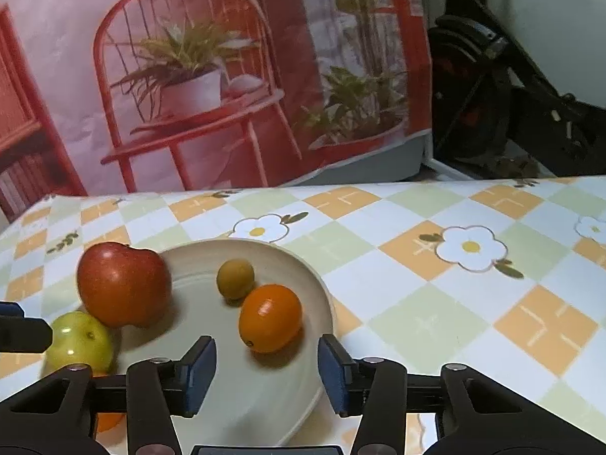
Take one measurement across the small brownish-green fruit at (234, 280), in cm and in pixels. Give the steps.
True span ≈ 2.8 cm
Endpoints: (219, 291), (253, 268)
Apparent span = √((253 - 219)² + (291 - 268)²) = 41 px
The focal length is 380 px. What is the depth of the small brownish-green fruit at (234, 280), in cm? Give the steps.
Distance = focal length · true span / apparent span = 380 · 2.8 / 41 = 26.0 cm
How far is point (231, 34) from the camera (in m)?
0.761
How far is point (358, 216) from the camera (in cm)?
32.3
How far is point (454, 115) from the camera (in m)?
1.071
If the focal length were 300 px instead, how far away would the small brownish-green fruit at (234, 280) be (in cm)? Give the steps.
Distance = focal length · true span / apparent span = 300 · 2.8 / 41 = 20.5 cm
